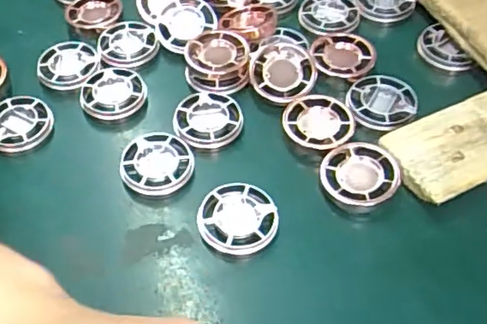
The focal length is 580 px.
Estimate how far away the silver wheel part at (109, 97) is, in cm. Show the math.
Edge pixels: (80, 94), (147, 94)
Physical size ≈ 4.2 cm
Apparent size = 147 − 80 = 67 px
Depth = focal length × physical size / apparent size = 580 × 4.2 / 67 = 36.4 cm
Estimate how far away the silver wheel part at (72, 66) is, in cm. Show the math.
Edge pixels: (36, 66), (100, 66)
Physical size ≈ 4.1 cm
Apparent size = 100 − 36 = 64 px
Depth = focal length × physical size / apparent size = 580 × 4.1 / 64 = 37.2 cm
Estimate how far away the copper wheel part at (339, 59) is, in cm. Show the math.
Edge pixels: (310, 54), (376, 54)
Physical size ≈ 4.1 cm
Apparent size = 376 − 310 = 66 px
Depth = focal length × physical size / apparent size = 580 × 4.1 / 66 = 36.0 cm
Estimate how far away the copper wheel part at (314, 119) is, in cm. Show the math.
Edge pixels: (281, 122), (355, 122)
Physical size ≈ 4.2 cm
Apparent size = 355 − 281 = 74 px
Depth = focal length × physical size / apparent size = 580 × 4.2 / 74 = 32.9 cm
